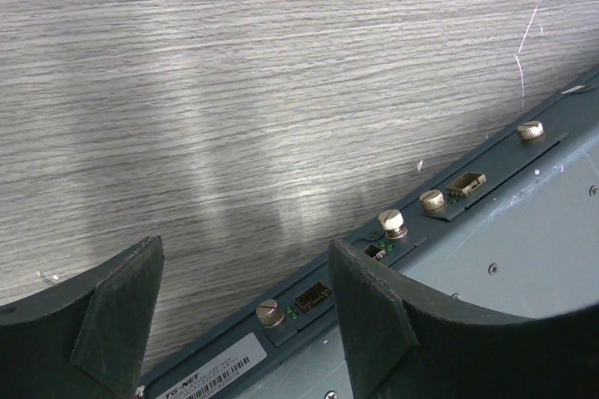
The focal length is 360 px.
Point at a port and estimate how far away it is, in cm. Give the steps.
Location: (472, 180)
Opposite edges: (450, 195), (481, 174)
Size in pixels = √((481 - 450)² + (195 - 174)²) = 37 px
True size ≈ 1.9 cm
Distance = focal length · true size / size in pixels = 360 · 1.9 / 37 = 18.5 cm
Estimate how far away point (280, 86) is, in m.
0.163
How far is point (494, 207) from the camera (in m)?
0.154
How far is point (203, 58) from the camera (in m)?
0.151
